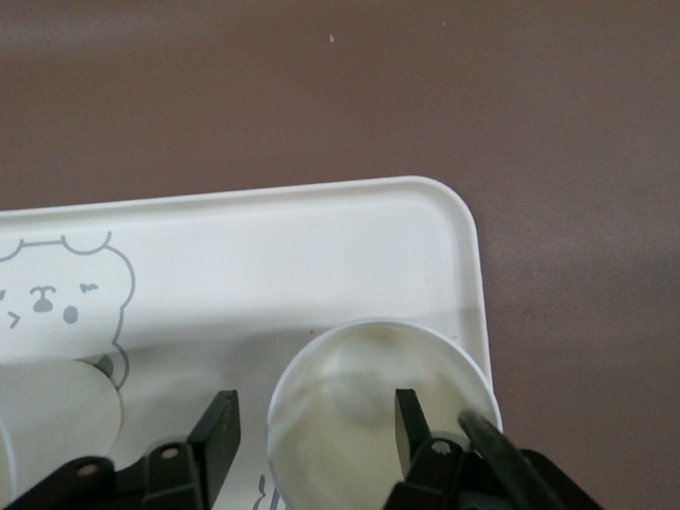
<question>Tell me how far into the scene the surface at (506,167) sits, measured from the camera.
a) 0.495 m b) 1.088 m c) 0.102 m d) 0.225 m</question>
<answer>d</answer>
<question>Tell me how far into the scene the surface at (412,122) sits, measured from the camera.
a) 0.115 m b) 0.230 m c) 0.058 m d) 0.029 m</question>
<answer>b</answer>
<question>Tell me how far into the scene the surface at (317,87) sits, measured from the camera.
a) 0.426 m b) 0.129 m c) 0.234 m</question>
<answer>c</answer>
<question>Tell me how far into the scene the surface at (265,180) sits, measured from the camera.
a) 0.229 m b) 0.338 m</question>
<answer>a</answer>
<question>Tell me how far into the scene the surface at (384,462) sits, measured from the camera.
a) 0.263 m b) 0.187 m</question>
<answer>b</answer>
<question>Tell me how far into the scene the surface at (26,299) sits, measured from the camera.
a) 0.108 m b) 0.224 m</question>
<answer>b</answer>
